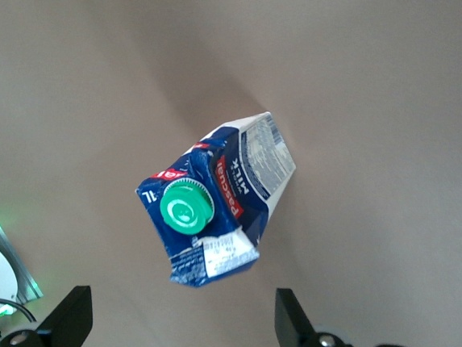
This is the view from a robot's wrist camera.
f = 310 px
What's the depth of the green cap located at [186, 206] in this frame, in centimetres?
17.8 centimetres

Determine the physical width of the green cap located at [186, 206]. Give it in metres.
0.031 metres

